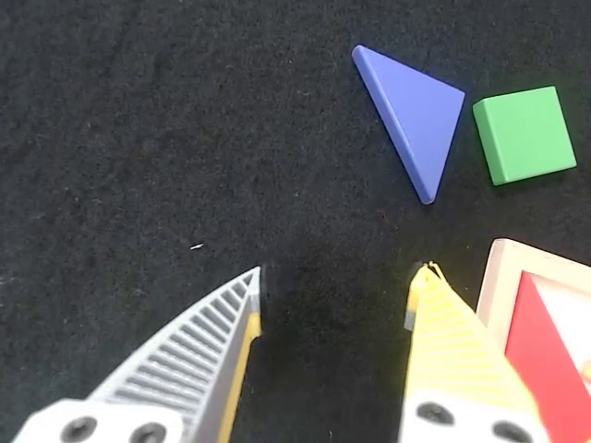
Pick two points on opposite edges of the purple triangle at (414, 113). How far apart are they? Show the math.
True span ≈ 3.6 cm
Endpoints: (385, 128), (463, 91)
Apparent span = sqrt((463 - 385)^2 + (128 - 91)^2) = 86 px
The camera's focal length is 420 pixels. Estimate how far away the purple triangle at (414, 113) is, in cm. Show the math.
Depth = focal length * true span / apparent span = 420 * 3.6 / 86 = 17.6 cm
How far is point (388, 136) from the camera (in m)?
0.17
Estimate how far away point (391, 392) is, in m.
0.15
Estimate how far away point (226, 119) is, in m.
0.15
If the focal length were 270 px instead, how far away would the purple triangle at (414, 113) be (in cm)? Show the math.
Depth = focal length * true span / apparent span = 270 * 3.6 / 86 = 11.3 cm
